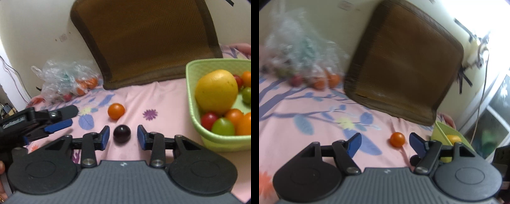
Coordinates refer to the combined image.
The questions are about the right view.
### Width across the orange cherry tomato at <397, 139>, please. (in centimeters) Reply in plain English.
It measures about 3.1 cm.

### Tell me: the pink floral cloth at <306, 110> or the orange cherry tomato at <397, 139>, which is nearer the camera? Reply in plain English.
That would be the pink floral cloth.

